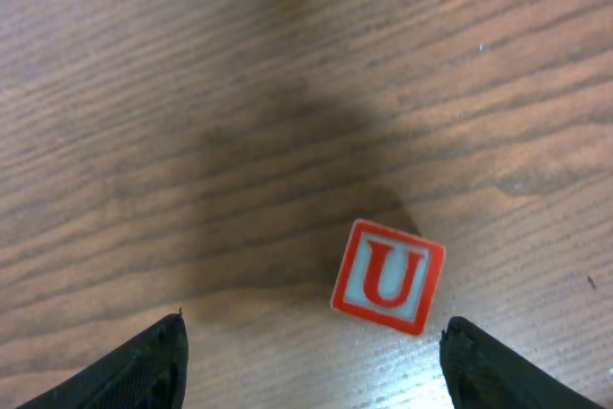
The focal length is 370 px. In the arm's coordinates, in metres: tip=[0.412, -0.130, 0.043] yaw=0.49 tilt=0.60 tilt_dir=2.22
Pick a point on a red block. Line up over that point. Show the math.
Red block: at (392, 267)
Where the gripper would land: (326, 306)
Offset right in the image ≈ 0.023 m
Offset up in the image ≈ 0.017 m
Image right, in the arm's axes = (cos(yaw), sin(yaw)) = (cos(0.49), sin(0.49)) = (0.882, 0.471)
Image up, in the arm's axes = (-sin(yaw), cos(yaw)) = (-0.471, 0.882)
Move = offset right × image right + offset up × image up = 0.023 × (0.882, 0.471) + 0.017 × (-0.471, 0.882) = (0.012, 0.026) m
Goal = tip + move = (0.412, -0.130) + (0.012, 0.026) = (0.424, -0.104) m
Distance to move = √(0.012² + 0.026²) = 0.029 m
Lined up already (within 0.02 m)? 0.029 ≥ 0.02, so no
